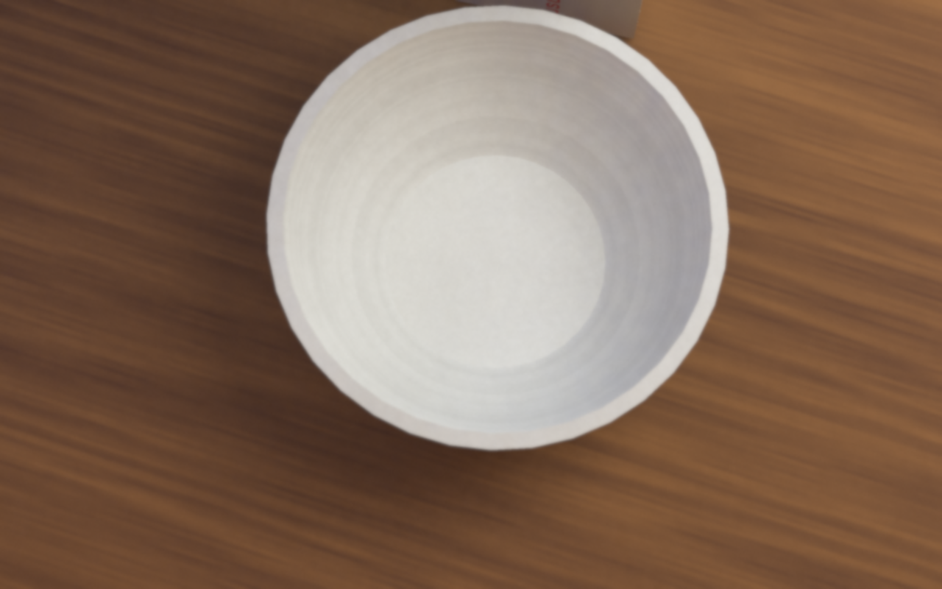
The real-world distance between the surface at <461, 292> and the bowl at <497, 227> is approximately 0.6 inches.
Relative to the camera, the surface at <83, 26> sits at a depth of 17.0 inches.
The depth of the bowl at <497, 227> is 16.5 inches.
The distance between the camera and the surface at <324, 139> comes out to 15.8 inches.
